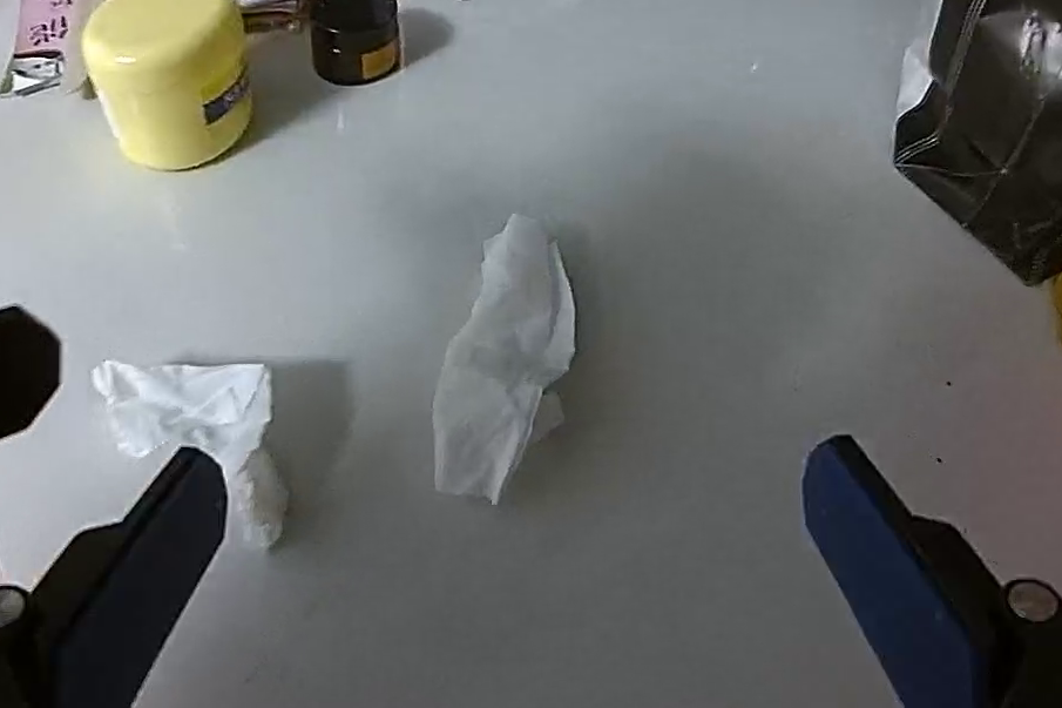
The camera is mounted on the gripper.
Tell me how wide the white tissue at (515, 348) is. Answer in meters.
0.047
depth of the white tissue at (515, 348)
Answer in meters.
0.287
